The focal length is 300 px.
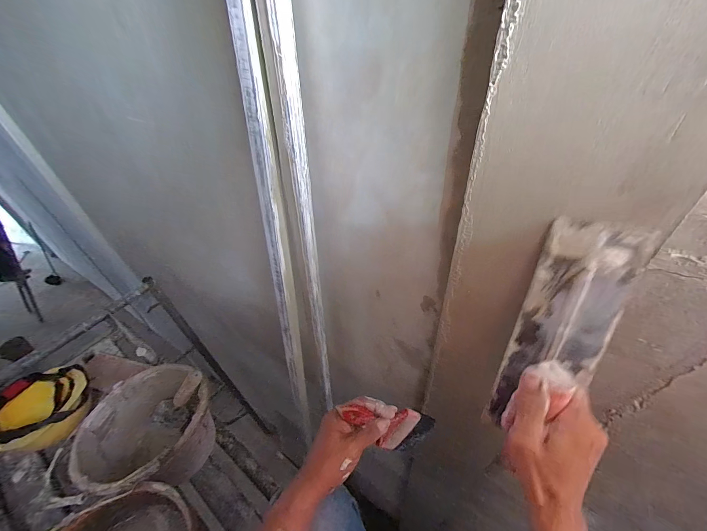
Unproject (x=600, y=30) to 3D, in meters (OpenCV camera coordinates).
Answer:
(0.169, -0.161, 0.206)

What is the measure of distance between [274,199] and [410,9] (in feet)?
1.008

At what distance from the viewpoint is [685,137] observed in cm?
21.3

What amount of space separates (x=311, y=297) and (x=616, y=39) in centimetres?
54.6

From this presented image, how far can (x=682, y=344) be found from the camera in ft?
1.171

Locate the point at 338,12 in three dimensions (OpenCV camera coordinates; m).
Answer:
(-0.018, -0.289, 0.341)

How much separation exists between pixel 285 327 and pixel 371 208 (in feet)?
1.186

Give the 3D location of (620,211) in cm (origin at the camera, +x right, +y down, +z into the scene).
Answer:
(23.2, -4.7, 26.1)

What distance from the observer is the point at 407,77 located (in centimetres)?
34.1

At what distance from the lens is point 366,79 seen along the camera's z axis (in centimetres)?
37.0

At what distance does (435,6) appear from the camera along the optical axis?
0.955 feet

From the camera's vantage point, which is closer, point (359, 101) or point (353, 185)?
point (359, 101)

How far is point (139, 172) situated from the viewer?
690 millimetres

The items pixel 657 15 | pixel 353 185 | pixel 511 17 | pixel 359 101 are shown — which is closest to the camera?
pixel 657 15

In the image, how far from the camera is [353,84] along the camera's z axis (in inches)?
15.01

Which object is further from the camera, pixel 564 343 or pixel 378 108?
pixel 378 108

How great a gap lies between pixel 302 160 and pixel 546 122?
0.313 meters

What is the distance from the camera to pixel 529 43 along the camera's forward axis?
22.9cm

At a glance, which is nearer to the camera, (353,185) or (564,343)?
(564,343)

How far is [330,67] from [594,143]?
1.006ft

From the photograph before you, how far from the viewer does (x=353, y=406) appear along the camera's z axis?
404 millimetres

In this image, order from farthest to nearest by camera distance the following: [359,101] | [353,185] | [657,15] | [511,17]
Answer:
1. [353,185]
2. [359,101]
3. [511,17]
4. [657,15]

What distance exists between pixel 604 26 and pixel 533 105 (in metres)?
0.058
